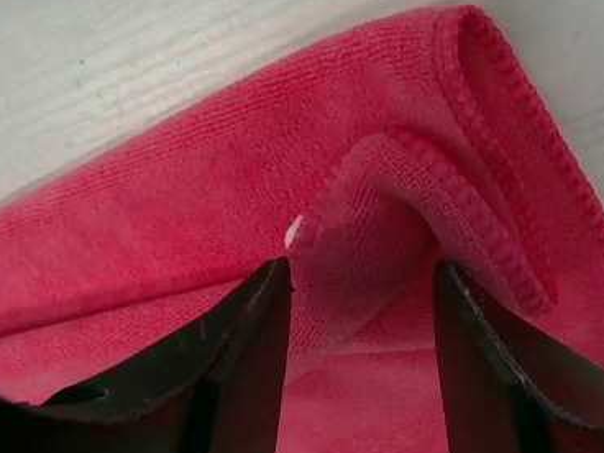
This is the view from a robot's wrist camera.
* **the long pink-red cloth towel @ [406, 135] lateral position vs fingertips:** right: 1.1 centimetres
